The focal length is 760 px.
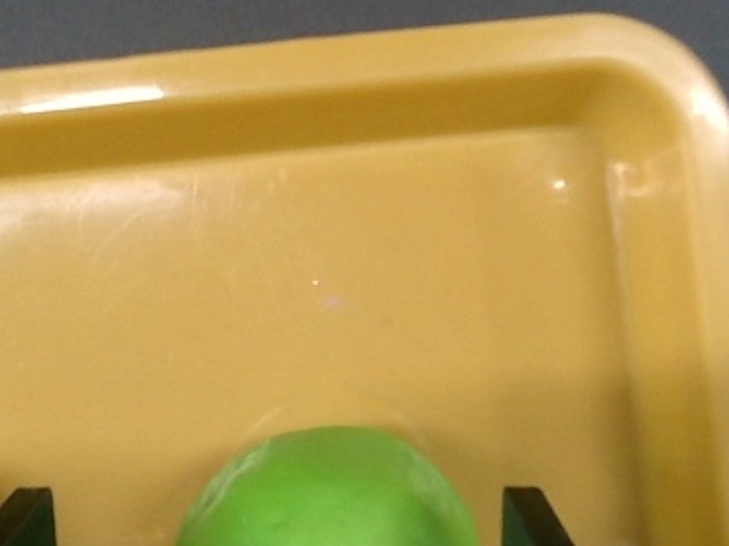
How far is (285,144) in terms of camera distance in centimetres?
21.6

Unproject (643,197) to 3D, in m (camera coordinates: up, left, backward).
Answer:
(0.021, -0.077, -0.216)

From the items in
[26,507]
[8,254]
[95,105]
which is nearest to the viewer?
[26,507]

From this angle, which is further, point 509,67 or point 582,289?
point 582,289

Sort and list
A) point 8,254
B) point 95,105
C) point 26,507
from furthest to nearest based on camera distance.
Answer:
point 8,254
point 95,105
point 26,507

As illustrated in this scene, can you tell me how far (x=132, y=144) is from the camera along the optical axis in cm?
20.7

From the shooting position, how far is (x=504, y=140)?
0.223 meters

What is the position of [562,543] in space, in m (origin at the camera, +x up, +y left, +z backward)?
(-0.045, -0.033, -0.130)

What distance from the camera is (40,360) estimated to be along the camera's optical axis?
0.217 metres

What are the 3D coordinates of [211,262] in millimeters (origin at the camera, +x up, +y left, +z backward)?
(3, 45, -219)

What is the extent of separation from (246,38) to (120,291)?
0.275 ft

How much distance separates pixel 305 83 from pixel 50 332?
0.342 feet

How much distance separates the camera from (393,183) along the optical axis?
0.222 meters

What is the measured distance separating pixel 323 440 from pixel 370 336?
0.164 ft

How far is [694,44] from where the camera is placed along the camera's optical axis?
230 millimetres

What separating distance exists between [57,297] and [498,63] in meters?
0.139

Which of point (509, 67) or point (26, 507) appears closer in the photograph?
point (26, 507)

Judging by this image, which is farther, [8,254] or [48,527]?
[8,254]

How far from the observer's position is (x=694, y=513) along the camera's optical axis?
8.26 inches

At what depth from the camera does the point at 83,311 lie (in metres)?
0.217

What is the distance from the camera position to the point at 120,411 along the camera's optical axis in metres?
0.218

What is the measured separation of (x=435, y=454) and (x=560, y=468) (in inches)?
1.43

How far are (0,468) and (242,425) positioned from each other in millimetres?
72
